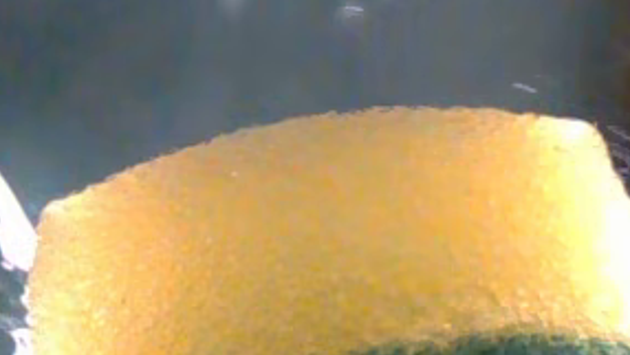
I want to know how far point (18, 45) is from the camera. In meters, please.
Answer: approximately 0.161 meters
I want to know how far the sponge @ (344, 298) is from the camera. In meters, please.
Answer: approximately 0.067 meters
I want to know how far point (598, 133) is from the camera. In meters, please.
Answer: approximately 0.178 meters
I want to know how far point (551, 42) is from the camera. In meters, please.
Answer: approximately 0.170 meters
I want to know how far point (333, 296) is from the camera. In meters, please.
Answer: approximately 0.067 meters
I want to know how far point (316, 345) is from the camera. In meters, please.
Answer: approximately 0.064 meters
